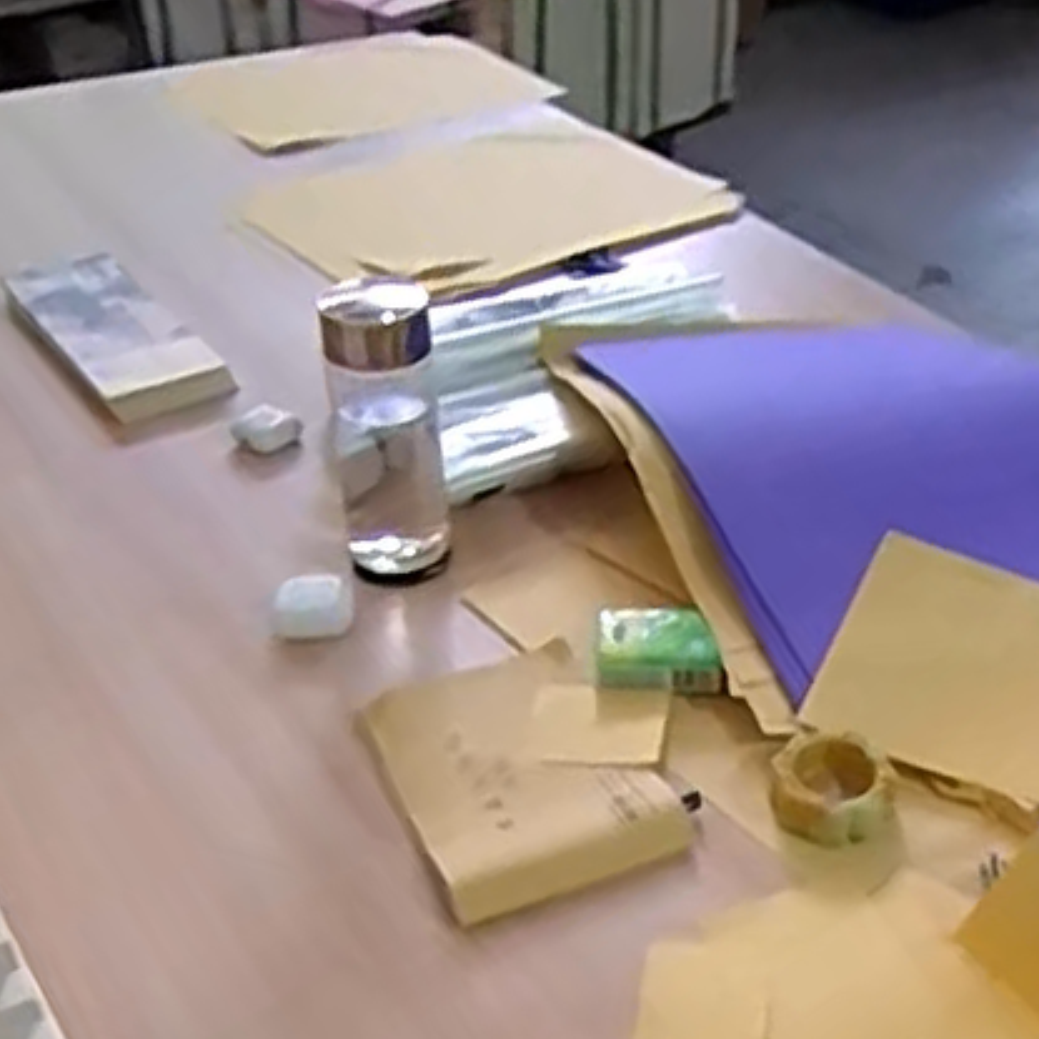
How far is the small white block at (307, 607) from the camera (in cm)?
91.6
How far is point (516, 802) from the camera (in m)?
0.798
